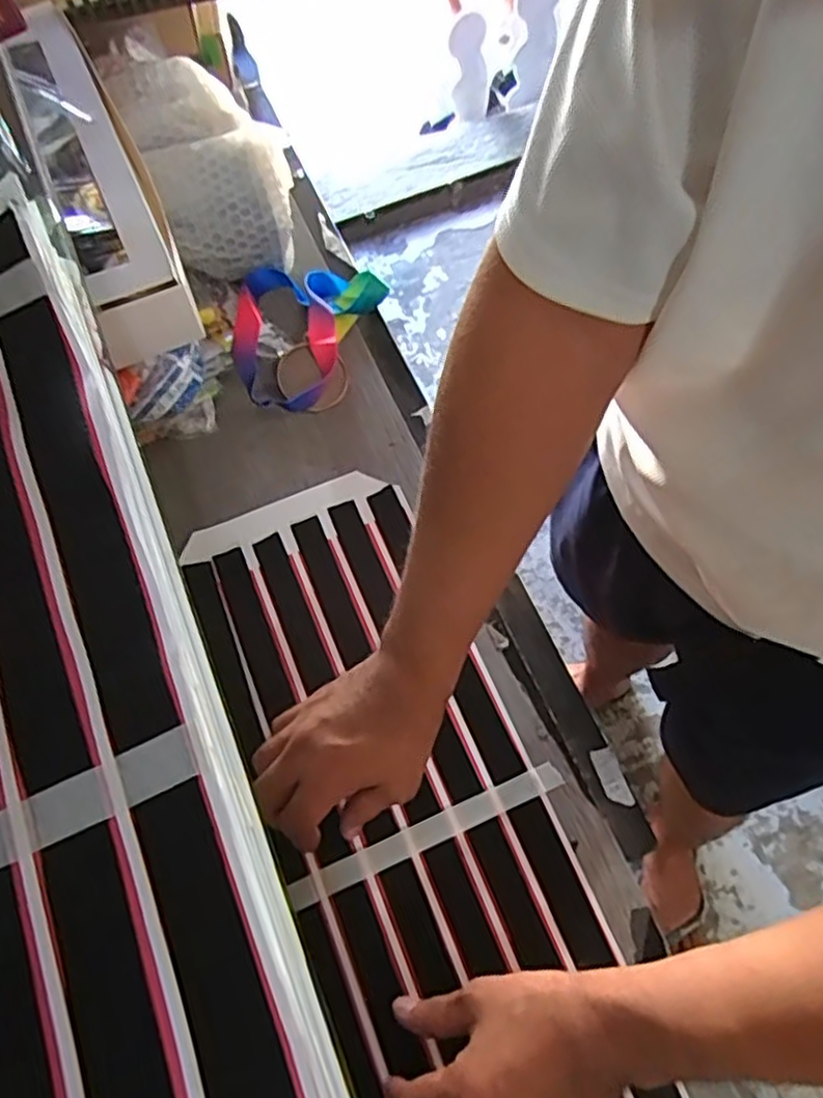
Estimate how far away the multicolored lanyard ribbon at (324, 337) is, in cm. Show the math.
Opposite edges: (237, 296), (386, 296)
Actual size ≈ 13.8 cm
Size in pixels = 386 − 237 = 149 px
Focal length ≈ 720 px
Depth = focal length × actual size / size in pixels = 720 × 13.8 / 149 = 66.7 cm
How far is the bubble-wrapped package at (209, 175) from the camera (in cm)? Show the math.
Opposite edges: (130, 39), (239, 280)
Actual size ≈ 24.3 cm
Size in pixels = √((239 − 130)² + (280 − 39)²) = 265 px
Depth = focal length × actual size / size in pixels = 720 × 24.3 / 265 = 66.0 cm
